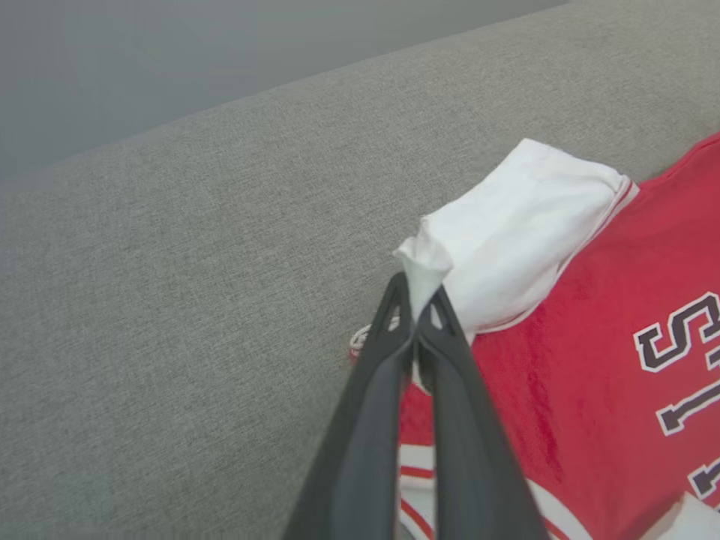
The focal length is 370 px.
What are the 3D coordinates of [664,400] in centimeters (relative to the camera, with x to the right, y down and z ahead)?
(15.8, 6.8, 17.3)

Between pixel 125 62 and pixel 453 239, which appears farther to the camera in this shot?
pixel 125 62

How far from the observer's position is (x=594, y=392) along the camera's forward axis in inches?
6.88

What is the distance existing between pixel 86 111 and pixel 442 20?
0.478 m

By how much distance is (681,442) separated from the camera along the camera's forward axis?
166mm

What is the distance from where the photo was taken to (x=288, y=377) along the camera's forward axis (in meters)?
0.186

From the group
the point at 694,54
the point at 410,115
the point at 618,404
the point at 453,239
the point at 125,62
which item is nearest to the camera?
the point at 453,239

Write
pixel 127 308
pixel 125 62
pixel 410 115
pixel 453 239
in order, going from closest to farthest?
pixel 453 239 < pixel 127 308 < pixel 410 115 < pixel 125 62

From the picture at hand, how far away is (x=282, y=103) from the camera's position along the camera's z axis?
0.908 feet

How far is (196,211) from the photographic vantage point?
0.755 feet

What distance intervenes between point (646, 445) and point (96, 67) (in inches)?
23.12

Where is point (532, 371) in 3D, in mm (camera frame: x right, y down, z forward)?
(88, 52, 179)

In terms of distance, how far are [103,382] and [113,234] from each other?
87mm

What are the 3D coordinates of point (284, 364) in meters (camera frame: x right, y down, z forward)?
(-0.037, 0.047, 0.189)

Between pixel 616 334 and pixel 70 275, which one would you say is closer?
pixel 616 334

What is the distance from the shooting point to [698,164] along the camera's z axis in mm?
224

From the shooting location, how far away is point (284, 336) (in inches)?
7.64

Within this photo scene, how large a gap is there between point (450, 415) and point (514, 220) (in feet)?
0.274

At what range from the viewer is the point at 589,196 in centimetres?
13.3

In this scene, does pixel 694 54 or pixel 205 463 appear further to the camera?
pixel 694 54

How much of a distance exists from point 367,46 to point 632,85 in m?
0.348

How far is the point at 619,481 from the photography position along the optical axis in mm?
161
